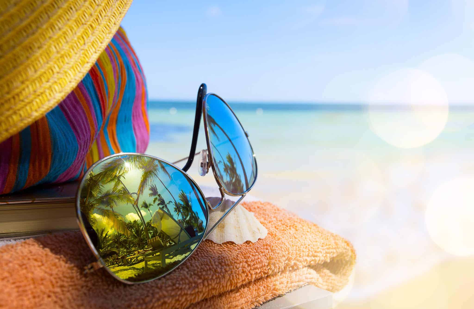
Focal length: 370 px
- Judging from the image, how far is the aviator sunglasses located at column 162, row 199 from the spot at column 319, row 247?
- around 8.4 cm
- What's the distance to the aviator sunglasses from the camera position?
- around 16.4 cm
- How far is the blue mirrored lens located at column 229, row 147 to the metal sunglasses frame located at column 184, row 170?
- around 3.4 cm
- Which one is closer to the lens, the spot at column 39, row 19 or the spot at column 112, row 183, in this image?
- the spot at column 39, row 19
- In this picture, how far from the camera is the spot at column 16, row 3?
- around 11.6 cm
